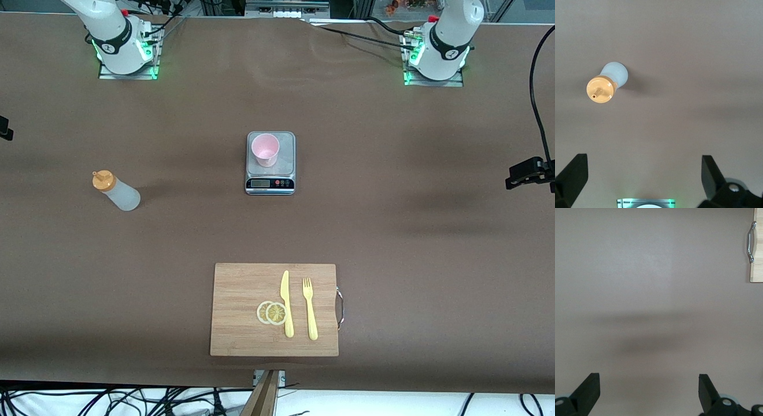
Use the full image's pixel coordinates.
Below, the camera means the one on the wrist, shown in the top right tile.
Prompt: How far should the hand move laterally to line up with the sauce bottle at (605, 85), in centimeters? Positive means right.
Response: -9.1

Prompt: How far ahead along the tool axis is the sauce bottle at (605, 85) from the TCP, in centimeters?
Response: 21.9

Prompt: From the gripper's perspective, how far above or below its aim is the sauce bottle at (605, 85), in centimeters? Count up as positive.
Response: +4.2

